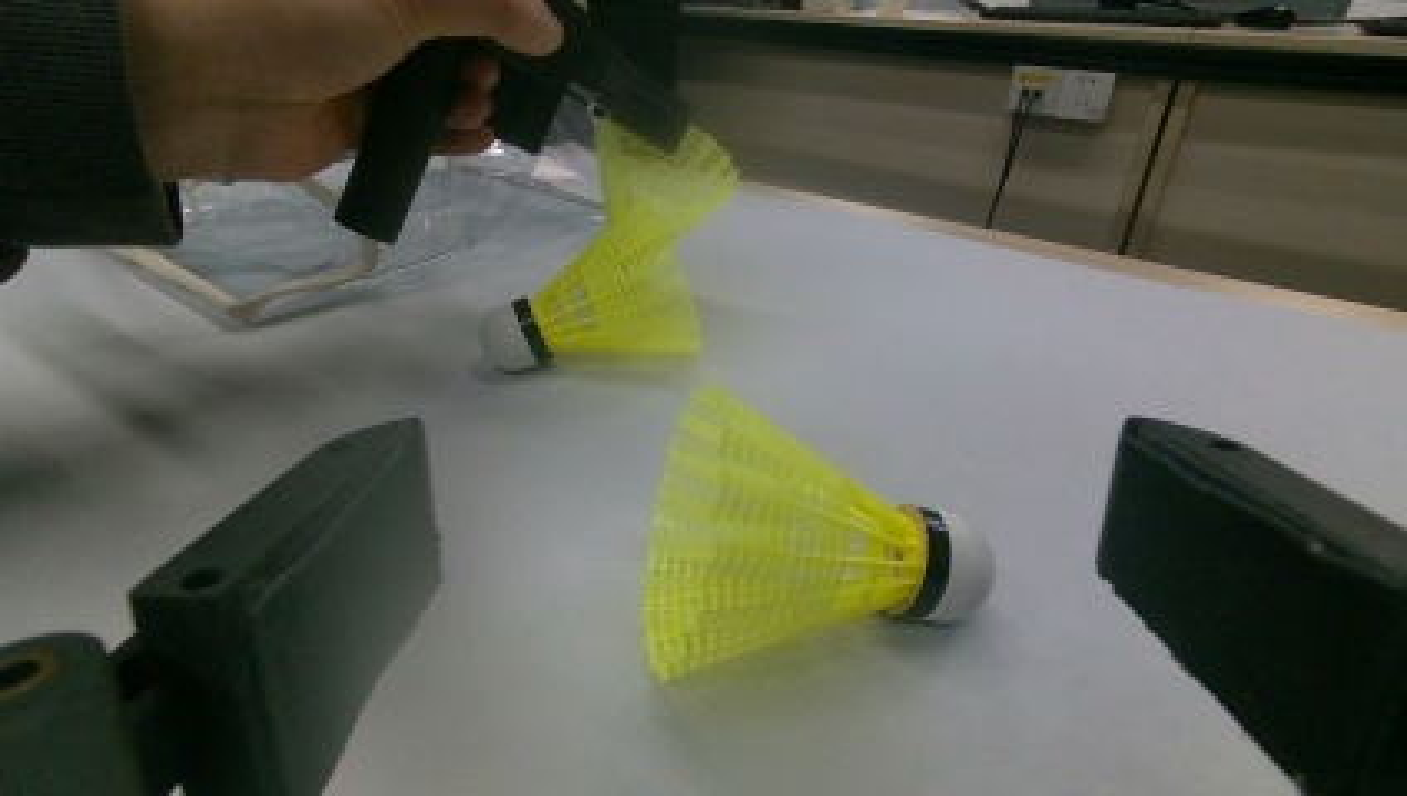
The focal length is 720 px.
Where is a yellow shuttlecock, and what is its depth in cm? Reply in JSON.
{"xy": [612, 306], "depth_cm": 27.9}
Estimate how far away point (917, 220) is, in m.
0.541
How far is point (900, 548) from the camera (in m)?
0.162
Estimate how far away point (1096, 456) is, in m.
0.241
